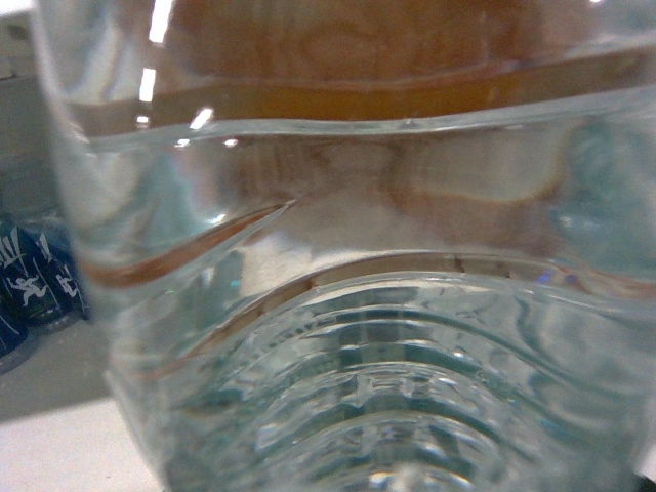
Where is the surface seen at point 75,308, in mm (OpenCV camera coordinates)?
(-312, 68, 490)

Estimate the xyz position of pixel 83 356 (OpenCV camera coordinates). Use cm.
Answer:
(-27.7, 11.6, 44.9)

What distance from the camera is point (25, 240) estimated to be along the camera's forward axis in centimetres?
45.9

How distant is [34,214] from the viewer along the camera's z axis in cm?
43.0

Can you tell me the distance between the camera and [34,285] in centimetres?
47.6

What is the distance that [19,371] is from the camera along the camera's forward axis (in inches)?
17.59

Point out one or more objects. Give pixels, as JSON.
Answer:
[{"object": "clear ribbed bottle", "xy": [359, 309]}]

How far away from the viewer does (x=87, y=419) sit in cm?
36.2

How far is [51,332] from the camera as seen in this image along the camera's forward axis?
0.50 metres

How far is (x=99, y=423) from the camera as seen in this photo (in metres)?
0.35

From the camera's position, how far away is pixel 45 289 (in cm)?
48.3
